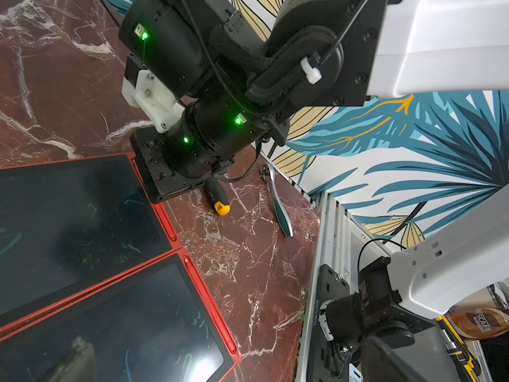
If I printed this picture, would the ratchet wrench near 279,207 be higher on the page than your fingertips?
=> yes
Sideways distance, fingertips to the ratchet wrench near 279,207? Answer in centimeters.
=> 9.6 right
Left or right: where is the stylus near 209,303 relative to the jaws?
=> left
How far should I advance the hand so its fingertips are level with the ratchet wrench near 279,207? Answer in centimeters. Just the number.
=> 37.3
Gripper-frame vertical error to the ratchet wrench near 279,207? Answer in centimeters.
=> 15.3 down
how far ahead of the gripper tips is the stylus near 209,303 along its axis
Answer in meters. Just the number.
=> 0.180
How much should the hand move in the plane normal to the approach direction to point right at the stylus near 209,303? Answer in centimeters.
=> 2.2 left and 17.3 down
